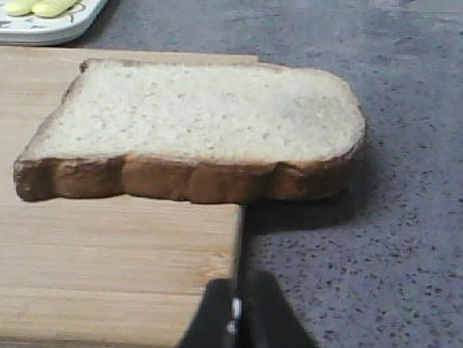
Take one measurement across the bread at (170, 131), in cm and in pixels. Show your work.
Actual size ~ 13.4 cm
Edge pixels: (38, 129), (366, 135)
Apparent size = sqrt((366 - 38)**2 + (135 - 129)**2) = 328 px
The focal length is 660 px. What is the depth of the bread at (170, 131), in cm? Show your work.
Distance from the camera = focal length * actual size / apparent size = 660 * 13.4 / 328 = 27.0 cm
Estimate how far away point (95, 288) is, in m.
0.210
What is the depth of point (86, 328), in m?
0.195
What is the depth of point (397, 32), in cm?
48.7
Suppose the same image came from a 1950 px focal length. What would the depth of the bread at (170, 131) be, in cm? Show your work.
Distance from the camera = focal length * actual size / apparent size = 1950 * 13.4 / 328 = 79.7 cm
